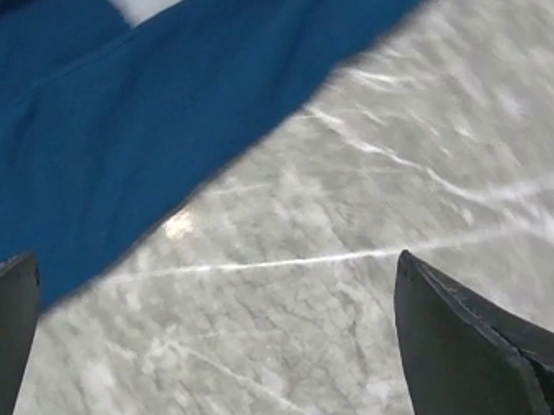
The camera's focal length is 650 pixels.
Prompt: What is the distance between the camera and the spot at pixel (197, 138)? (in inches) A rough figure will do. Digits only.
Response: 14

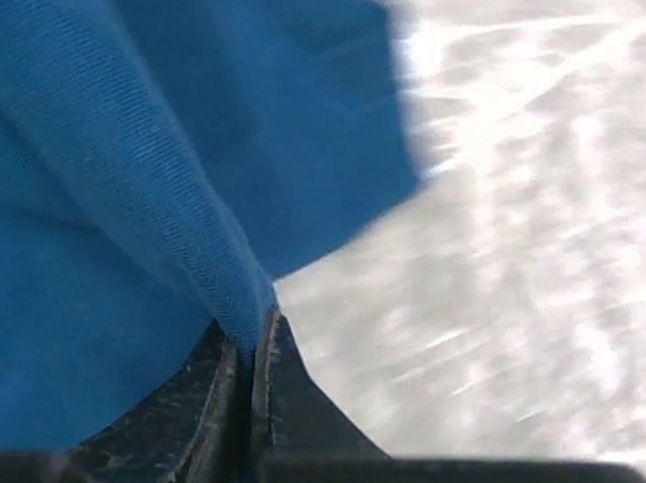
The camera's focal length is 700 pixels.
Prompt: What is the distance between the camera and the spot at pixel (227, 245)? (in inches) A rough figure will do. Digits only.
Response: 5

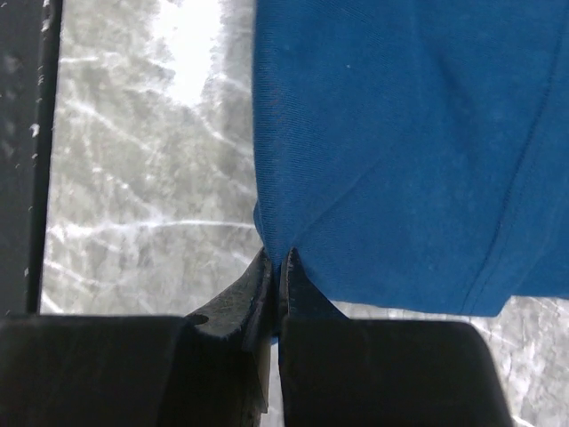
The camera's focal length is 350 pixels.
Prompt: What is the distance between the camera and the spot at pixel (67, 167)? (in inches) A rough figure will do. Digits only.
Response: 7

